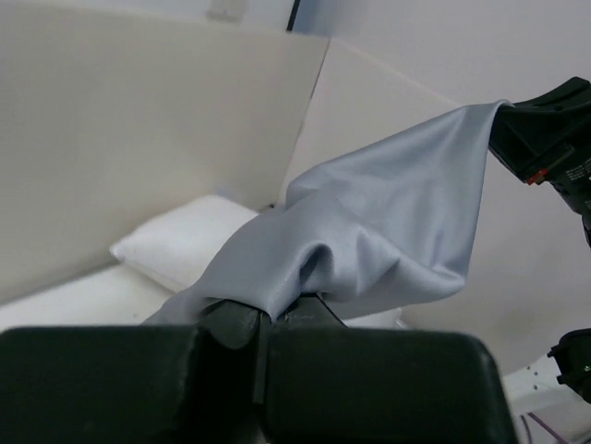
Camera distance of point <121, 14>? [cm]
54.5 cm

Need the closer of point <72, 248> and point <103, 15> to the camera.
Point <103, 15>

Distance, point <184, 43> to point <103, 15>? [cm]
14.7 cm

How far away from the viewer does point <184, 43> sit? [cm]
64.7 cm

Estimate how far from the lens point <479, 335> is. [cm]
92.2 cm

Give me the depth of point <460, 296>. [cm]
92.7 cm

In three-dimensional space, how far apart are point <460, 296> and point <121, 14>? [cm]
93.4 cm

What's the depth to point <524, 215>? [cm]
77.6 cm

